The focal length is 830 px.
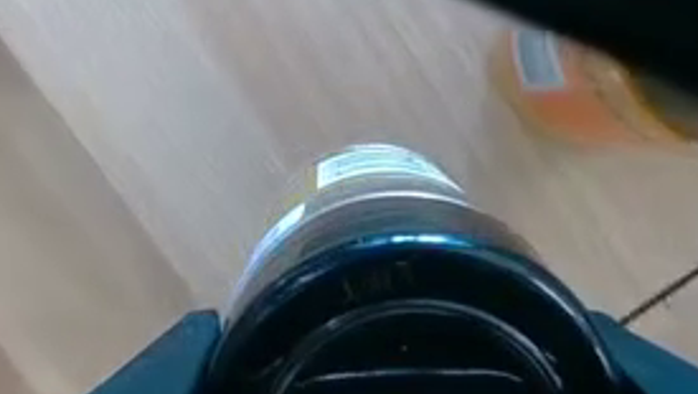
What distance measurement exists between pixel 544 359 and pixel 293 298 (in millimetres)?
26

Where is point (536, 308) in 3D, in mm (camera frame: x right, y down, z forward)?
(18, 11, 81)

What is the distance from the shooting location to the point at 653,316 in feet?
0.817

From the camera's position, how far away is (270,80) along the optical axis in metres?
0.200

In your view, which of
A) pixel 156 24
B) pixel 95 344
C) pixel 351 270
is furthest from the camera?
pixel 95 344

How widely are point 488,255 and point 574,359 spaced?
13mm

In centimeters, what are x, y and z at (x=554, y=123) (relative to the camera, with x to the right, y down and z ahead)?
(4.6, -1.6, 18.5)

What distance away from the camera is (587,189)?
0.200m

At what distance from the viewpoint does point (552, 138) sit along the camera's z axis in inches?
7.83

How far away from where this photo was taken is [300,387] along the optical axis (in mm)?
80

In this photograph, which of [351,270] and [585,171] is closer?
[351,270]

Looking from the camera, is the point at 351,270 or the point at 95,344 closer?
the point at 351,270

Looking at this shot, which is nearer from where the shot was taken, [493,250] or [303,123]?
[493,250]

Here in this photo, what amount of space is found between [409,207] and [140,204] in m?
0.125

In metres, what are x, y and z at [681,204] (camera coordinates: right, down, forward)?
(0.080, 0.002, 0.201)

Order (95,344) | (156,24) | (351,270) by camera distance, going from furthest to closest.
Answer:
(95,344)
(156,24)
(351,270)

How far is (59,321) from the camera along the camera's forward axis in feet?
0.830

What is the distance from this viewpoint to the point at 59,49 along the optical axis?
7.87 inches

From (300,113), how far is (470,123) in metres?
0.041

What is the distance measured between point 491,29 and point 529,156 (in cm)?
3.2

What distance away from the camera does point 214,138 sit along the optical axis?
20.1 cm

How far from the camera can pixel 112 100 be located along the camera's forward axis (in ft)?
0.659
